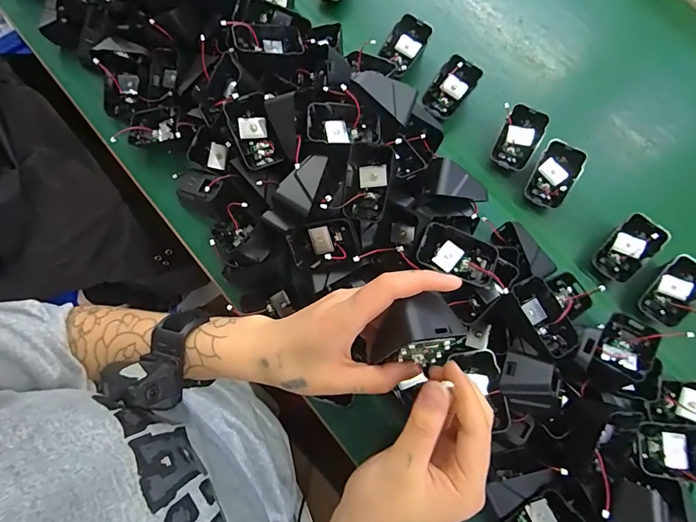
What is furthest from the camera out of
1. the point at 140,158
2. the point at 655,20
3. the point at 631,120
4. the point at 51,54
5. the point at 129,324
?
the point at 631,120

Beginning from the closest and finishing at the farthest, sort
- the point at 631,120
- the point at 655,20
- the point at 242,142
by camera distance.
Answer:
the point at 242,142, the point at 655,20, the point at 631,120

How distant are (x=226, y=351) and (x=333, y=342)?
0.092 m

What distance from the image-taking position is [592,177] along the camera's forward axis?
700 millimetres

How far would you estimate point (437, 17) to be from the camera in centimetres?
53.0

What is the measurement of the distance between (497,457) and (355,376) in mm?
214

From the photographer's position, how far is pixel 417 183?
0.414m

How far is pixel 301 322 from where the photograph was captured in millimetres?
280

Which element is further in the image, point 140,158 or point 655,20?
point 655,20

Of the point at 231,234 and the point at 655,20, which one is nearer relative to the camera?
the point at 231,234

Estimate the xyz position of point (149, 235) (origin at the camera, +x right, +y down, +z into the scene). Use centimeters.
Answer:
(-29.4, -3.8, 59.2)

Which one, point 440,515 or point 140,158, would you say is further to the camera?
point 140,158

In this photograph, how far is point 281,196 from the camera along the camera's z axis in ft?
1.257

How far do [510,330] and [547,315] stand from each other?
3.5 centimetres

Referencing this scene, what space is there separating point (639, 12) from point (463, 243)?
50.1 cm

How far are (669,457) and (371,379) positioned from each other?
291 mm

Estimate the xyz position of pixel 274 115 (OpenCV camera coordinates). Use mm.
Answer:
(-71, -140, 385)

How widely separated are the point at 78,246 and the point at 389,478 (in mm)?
516

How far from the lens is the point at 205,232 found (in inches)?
17.57

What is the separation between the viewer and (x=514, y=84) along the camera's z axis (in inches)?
19.71

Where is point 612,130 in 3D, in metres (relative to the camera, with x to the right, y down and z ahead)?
(0.438, -0.217, 0.663)

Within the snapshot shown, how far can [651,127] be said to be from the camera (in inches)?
24.98

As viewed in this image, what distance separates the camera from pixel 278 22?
0.435 meters
